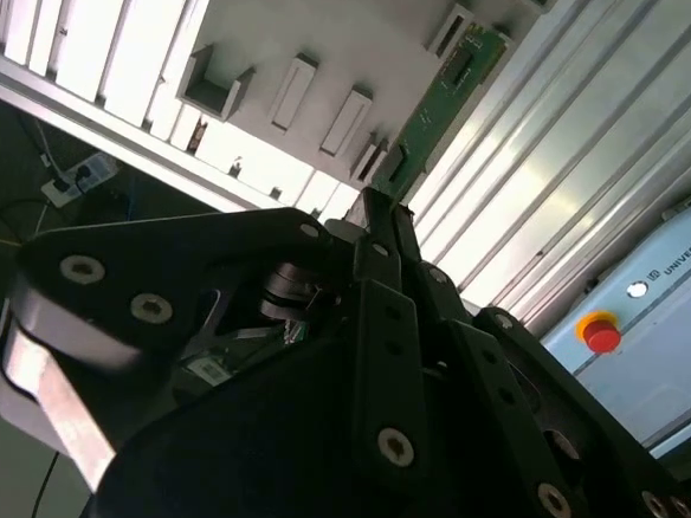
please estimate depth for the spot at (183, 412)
0.063 metres
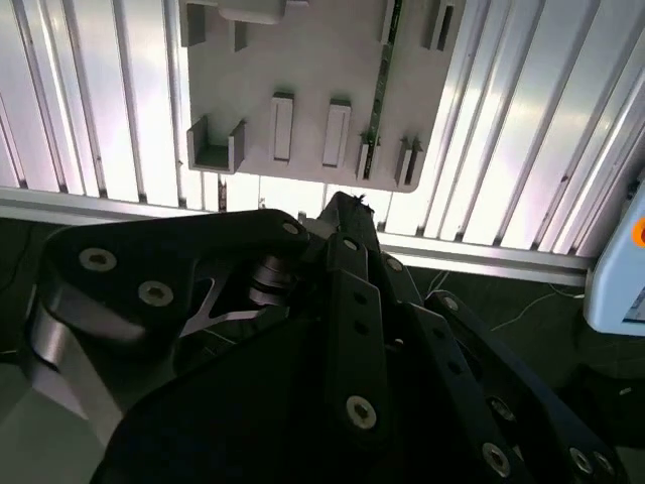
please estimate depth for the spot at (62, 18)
0.312 metres
